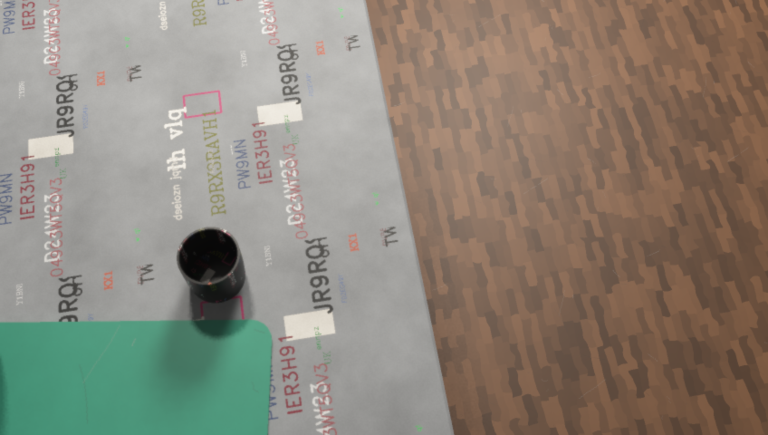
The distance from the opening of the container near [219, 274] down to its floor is 0.032 m.
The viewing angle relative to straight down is 27 degrees.
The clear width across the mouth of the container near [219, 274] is 0.039 m.
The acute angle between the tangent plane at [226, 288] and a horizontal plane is 88 degrees.
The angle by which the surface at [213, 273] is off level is 0 degrees.
